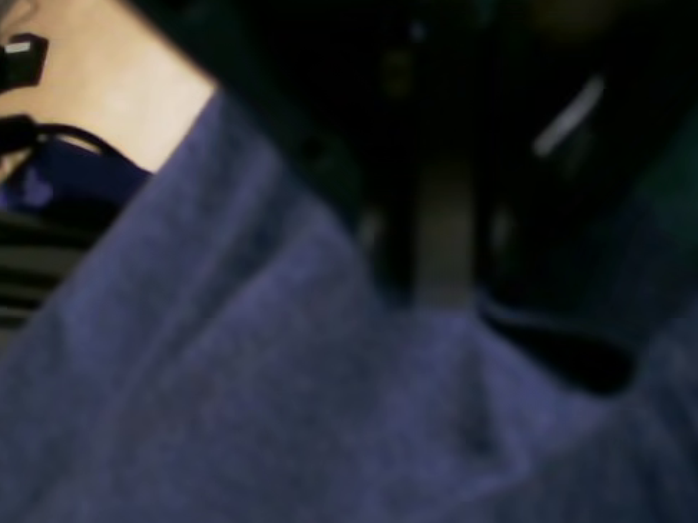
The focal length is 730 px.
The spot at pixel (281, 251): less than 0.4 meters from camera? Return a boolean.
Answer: True
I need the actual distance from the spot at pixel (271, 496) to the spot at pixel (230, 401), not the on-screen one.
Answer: The 3D distance between the spot at pixel (271, 496) and the spot at pixel (230, 401) comes to 0.024 meters.
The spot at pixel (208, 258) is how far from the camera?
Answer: From the viewpoint of this photo, the spot at pixel (208, 258) is 0.202 meters away.
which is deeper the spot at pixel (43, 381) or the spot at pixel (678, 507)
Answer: Between the spot at pixel (43, 381) and the spot at pixel (678, 507), the greater distance from the camera belongs to the spot at pixel (43, 381).
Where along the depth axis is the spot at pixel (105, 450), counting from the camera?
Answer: The camera depth at the spot at pixel (105, 450) is 0.215 meters.
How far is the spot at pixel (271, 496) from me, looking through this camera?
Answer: By my estimate, the spot at pixel (271, 496) is 0.182 meters from the camera.
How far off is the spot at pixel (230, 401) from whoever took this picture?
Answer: The camera depth at the spot at pixel (230, 401) is 0.189 meters.
